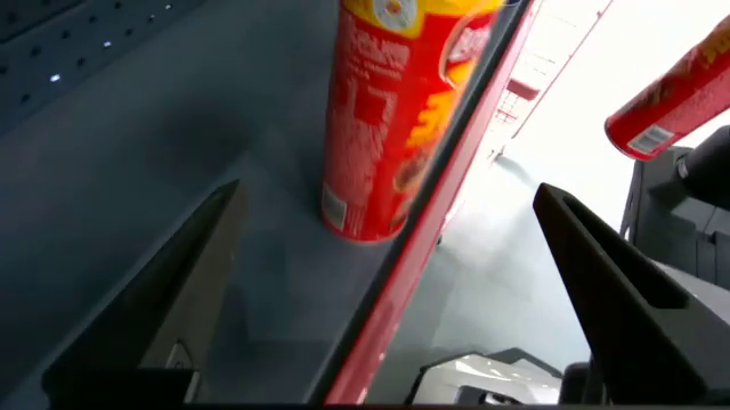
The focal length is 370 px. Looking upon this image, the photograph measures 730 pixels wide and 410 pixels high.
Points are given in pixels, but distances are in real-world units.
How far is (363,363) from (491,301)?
1.17 metres

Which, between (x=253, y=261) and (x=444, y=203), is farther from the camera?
(x=444, y=203)

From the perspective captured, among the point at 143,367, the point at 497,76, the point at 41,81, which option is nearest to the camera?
the point at 143,367

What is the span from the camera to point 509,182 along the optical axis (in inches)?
60.90

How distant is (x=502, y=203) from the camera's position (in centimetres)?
149.6

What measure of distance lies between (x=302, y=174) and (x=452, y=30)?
17.7cm

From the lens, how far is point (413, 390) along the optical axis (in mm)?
952

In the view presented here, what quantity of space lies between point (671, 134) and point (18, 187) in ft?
1.91

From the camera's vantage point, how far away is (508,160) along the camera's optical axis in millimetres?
1597

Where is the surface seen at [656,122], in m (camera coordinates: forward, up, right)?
(0.384, 0.094, 0.304)

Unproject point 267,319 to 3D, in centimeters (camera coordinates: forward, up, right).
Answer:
(23.4, -6.7, -6.0)

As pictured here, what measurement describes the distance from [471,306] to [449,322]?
10.1cm

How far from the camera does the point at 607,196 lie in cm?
156.7

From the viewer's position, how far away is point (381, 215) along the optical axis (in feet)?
0.80

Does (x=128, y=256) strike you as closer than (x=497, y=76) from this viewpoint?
Yes

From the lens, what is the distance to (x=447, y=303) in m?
1.27

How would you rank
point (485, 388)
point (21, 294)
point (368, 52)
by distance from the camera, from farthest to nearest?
1. point (485, 388)
2. point (21, 294)
3. point (368, 52)

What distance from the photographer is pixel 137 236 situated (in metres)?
0.25

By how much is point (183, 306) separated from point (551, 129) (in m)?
1.87

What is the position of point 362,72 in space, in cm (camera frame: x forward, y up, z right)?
(16.5, 6.2, 0.0)

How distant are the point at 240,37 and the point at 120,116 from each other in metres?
0.14

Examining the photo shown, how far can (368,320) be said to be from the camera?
24.2cm

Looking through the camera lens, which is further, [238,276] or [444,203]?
[444,203]
